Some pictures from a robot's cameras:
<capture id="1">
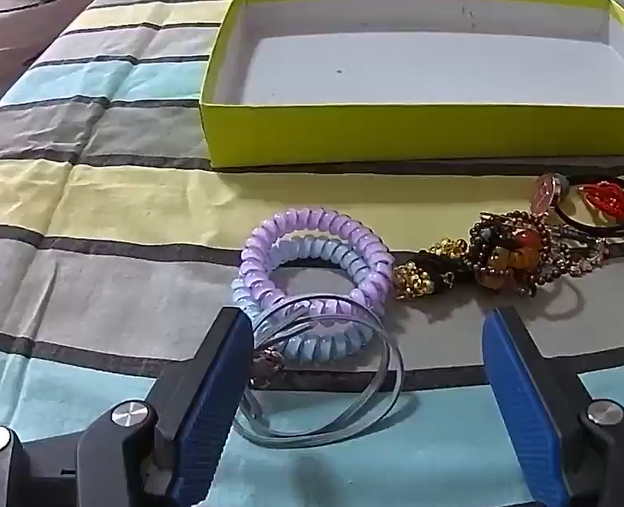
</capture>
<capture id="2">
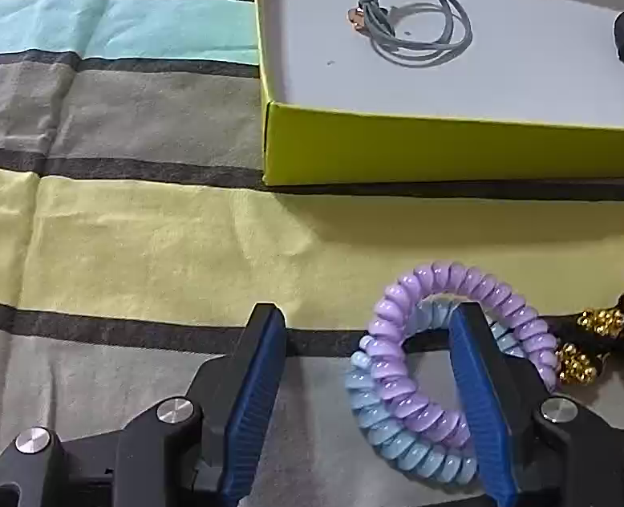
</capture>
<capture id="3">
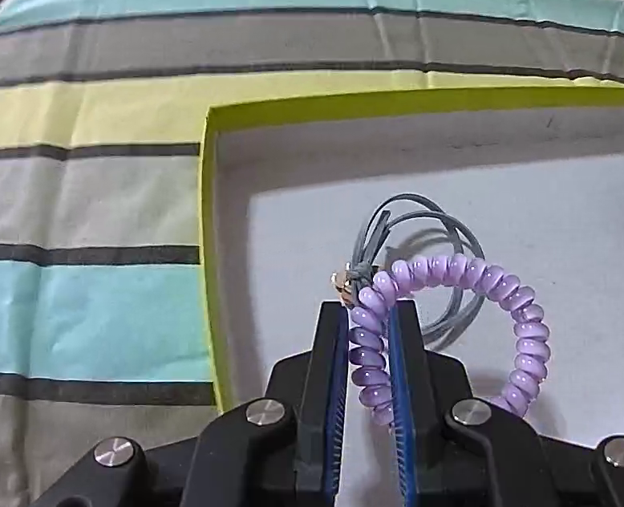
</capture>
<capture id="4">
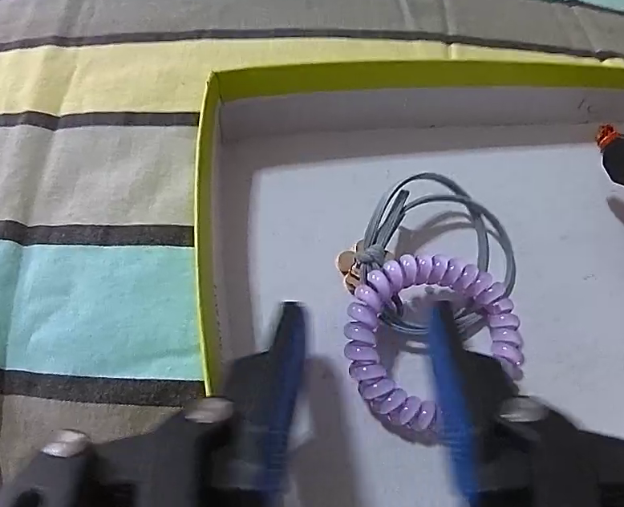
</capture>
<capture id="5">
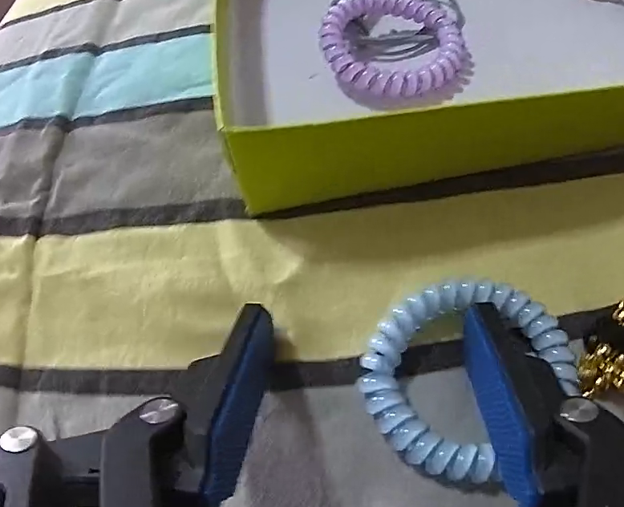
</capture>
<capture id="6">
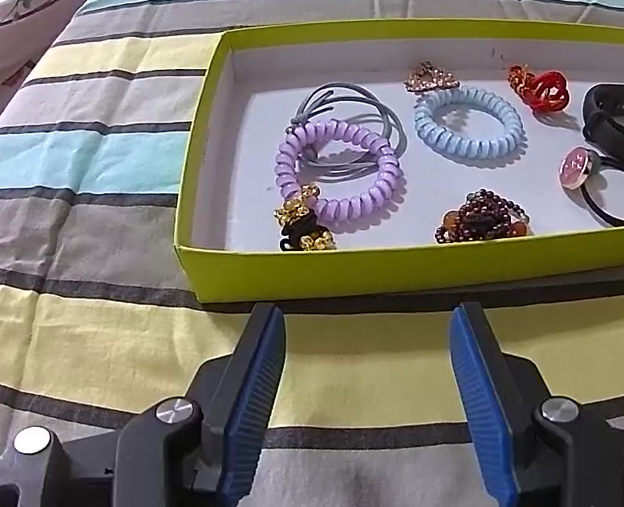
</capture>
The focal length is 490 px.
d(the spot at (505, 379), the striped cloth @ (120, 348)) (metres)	0.144
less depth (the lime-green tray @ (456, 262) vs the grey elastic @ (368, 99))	lime-green tray
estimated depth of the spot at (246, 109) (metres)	0.255
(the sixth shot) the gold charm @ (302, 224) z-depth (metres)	0.191
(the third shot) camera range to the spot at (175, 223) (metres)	0.183
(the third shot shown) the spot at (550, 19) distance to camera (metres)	0.278
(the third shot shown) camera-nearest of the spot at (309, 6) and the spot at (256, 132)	spot at (256, 132)
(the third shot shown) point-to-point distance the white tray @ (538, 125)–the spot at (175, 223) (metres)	0.167
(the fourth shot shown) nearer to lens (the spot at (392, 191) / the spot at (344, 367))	spot at (344, 367)
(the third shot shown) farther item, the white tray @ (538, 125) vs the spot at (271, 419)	white tray @ (538, 125)
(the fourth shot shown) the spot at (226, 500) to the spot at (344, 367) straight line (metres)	0.070
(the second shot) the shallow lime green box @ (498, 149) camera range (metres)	0.146
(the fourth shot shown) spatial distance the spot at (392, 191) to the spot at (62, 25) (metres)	0.180
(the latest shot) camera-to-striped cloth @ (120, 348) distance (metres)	0.179
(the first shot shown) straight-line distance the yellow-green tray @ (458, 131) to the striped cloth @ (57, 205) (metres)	0.190
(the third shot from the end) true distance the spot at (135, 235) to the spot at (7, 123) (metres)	0.084
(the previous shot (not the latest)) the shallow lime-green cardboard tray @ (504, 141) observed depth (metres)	0.132
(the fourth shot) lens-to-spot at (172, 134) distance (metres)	0.177
